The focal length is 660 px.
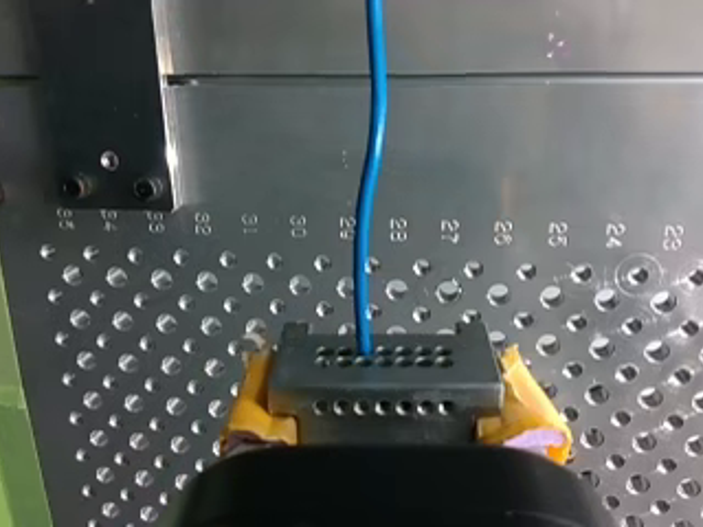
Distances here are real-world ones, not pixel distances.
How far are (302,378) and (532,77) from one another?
0.506ft

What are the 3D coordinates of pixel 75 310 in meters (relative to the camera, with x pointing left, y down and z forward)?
(0.120, 0.021, 0.293)

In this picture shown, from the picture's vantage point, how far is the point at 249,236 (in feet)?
0.878

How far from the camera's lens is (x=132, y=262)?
28.1 centimetres

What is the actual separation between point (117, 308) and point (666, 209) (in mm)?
223

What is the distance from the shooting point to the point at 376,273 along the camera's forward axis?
262 millimetres

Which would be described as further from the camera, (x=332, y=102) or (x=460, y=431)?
(x=332, y=102)

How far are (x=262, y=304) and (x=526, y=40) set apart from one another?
14.2 cm

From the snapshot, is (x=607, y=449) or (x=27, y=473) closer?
(x=607, y=449)

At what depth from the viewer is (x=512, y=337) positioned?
259 millimetres

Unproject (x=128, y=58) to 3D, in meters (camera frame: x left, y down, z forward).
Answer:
(0.083, -0.076, 0.251)

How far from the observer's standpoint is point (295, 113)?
0.249m

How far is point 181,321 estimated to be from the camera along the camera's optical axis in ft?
0.934

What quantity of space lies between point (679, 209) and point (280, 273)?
0.152 meters

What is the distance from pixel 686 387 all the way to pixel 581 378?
0.039 m

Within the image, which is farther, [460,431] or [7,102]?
[7,102]

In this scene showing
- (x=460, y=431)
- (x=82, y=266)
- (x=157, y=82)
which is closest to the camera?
(x=460, y=431)

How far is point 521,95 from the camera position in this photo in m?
0.233

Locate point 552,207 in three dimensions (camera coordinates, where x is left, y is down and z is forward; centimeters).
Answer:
(-7.4, -2.1, 24.2)

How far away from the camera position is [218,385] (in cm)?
29.1

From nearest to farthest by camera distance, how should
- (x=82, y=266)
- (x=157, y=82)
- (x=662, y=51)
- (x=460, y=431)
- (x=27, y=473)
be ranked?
(x=460, y=431), (x=662, y=51), (x=157, y=82), (x=82, y=266), (x=27, y=473)

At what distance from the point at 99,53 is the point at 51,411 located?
6.49 inches

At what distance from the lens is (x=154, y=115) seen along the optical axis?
0.256 metres
